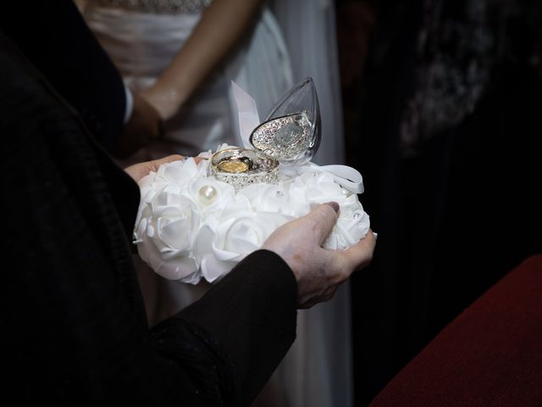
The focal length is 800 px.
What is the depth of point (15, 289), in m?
0.49
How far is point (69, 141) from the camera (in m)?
0.51
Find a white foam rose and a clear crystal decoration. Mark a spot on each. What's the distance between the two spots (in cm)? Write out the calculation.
White foam rose: pixel (233, 236), depth ≈ 61.8 cm
Clear crystal decoration: pixel (291, 126), depth ≈ 70.3 cm
Gap in the image plane ≈ 10.4 cm
Depth gap = 70.3 − 61.8 = 8.5 cm
Distance = √(gap in the image plane² + depth gap²) = √(10.4² + 8.5²) = 13.4 cm
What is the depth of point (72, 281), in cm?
50.1
